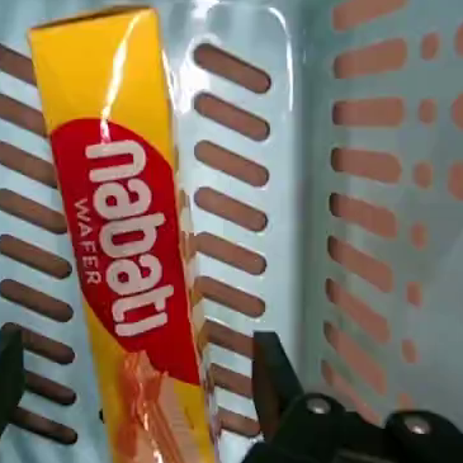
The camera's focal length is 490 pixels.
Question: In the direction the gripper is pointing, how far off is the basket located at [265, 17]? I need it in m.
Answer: 0.083

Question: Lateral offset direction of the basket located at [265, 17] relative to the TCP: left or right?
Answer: right

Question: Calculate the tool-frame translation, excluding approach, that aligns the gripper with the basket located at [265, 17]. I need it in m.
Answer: 0.052 to the right / 0.118 up

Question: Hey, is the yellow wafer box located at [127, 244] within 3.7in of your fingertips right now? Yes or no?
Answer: Yes.

